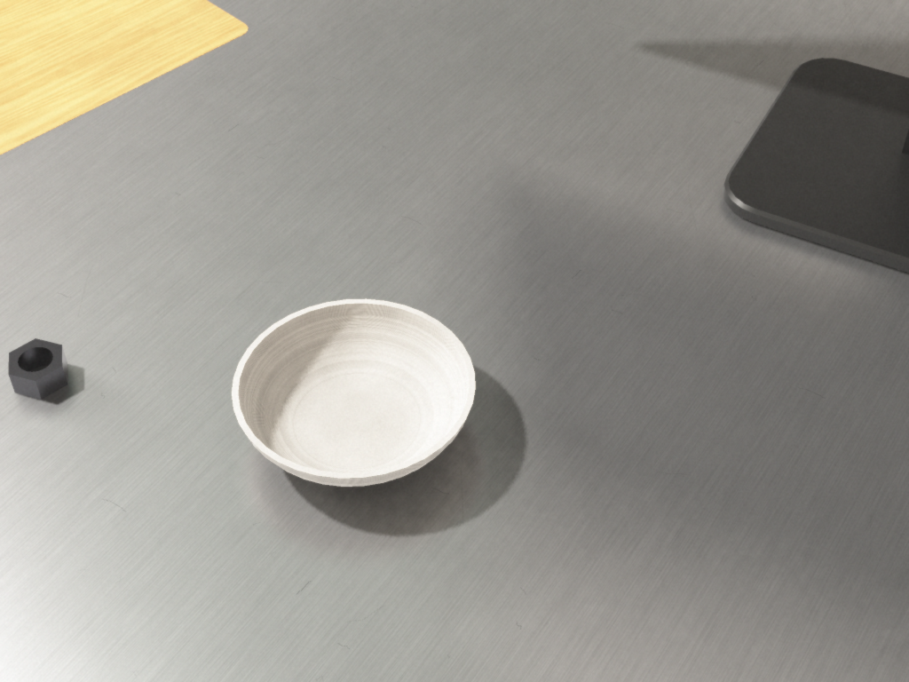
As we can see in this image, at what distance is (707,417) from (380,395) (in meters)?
0.159

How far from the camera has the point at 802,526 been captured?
0.597 m

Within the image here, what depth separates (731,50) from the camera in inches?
34.05

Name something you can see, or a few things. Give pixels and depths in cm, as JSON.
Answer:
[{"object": "bowl", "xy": [353, 392], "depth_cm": 64.9}]

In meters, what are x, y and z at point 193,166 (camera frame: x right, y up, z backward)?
(-0.153, 0.102, -0.780)

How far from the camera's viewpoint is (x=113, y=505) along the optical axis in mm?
605

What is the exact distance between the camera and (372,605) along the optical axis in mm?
568

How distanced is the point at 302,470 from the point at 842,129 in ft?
1.328

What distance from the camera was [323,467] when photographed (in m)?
0.614

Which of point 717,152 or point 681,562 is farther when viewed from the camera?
point 717,152

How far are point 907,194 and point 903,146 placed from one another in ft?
0.144

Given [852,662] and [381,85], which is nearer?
[852,662]

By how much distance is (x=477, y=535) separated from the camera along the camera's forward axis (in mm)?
593

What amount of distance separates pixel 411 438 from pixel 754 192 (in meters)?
0.258

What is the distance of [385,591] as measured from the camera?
57.3cm

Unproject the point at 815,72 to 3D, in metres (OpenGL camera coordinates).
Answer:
(0.225, 0.167, -0.830)

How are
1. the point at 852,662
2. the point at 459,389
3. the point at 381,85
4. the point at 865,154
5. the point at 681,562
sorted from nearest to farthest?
the point at 852,662 → the point at 681,562 → the point at 459,389 → the point at 865,154 → the point at 381,85

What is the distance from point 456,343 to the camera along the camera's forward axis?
636 millimetres
